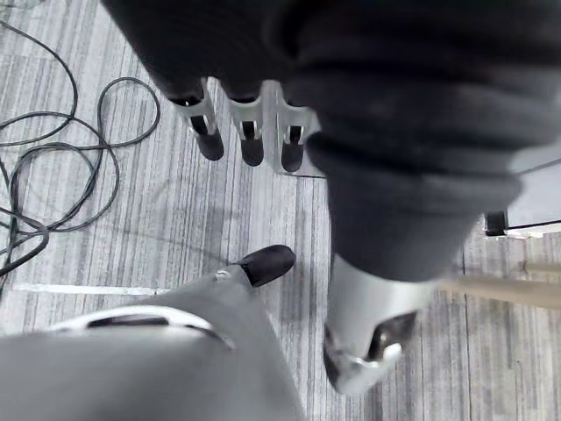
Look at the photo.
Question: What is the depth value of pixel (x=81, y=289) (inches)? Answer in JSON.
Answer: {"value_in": 20}

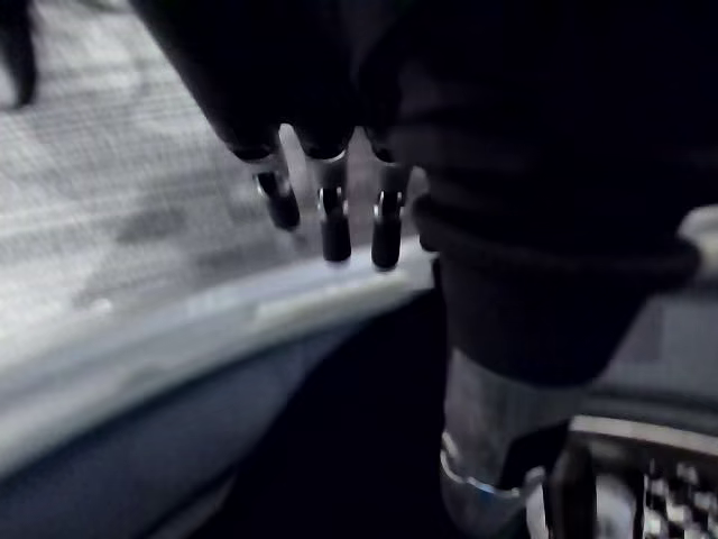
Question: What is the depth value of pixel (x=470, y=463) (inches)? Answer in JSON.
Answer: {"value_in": 4}

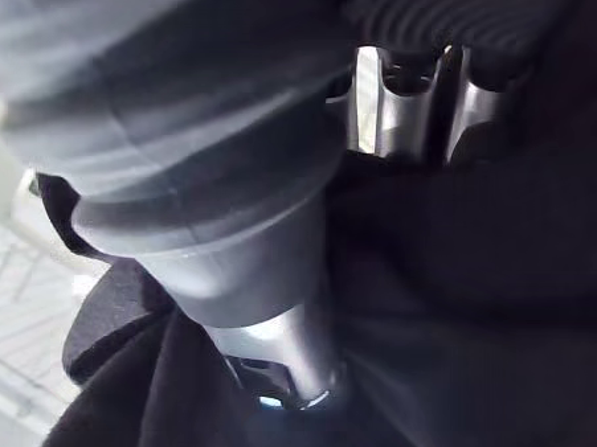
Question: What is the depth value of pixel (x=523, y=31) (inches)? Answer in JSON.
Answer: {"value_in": 3}

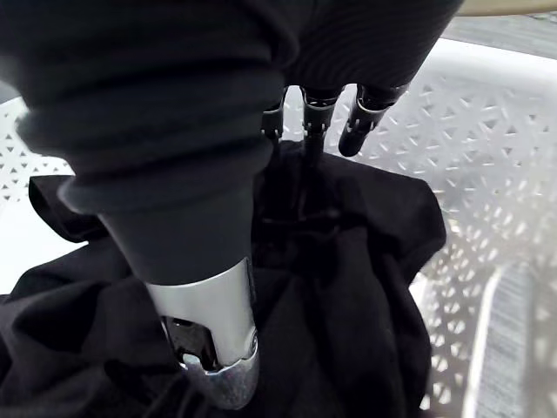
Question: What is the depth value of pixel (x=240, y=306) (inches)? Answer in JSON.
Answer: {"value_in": 3}

